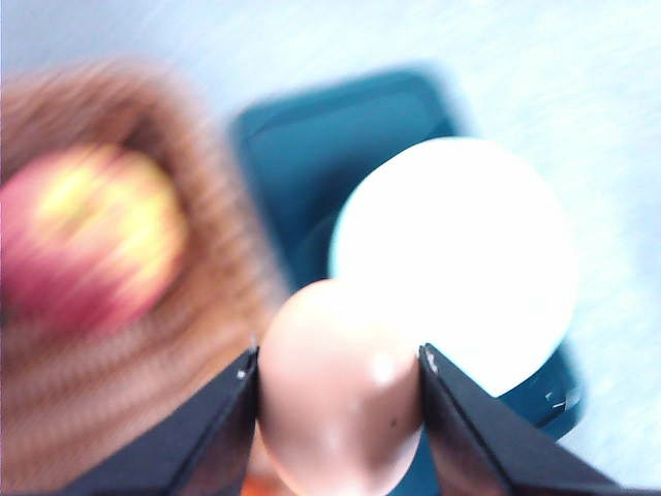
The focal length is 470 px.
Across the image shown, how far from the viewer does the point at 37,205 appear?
0.602 ft

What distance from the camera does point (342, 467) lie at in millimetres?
106

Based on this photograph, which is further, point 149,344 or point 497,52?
point 497,52

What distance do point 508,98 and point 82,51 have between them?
306 mm

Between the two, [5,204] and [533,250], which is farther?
[533,250]

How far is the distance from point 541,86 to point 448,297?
0.735ft

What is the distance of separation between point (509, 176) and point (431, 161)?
4.9 cm

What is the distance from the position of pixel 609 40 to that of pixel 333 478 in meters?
0.479

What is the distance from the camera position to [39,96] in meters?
0.204

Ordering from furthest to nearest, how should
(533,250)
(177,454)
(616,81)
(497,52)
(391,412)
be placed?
(616,81) > (497,52) > (533,250) > (391,412) > (177,454)

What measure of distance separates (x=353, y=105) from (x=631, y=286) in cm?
26.1

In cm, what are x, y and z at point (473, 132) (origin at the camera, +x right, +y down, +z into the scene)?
(10.0, -8.8, 36.1)

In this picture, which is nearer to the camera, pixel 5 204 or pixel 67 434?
pixel 5 204

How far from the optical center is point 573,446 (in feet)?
1.058

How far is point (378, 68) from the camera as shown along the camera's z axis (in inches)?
13.66

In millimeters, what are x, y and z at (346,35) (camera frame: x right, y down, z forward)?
(2, -155, 345)

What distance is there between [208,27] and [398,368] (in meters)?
0.282

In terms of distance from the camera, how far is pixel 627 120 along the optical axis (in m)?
0.419

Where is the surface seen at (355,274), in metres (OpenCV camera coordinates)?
(0.006, 0.015, 0.252)

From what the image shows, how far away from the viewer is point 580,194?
381 millimetres

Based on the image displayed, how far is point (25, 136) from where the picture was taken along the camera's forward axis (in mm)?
208

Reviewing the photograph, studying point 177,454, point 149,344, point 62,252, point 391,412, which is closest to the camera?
point 177,454

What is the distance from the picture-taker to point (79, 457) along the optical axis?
0.734ft
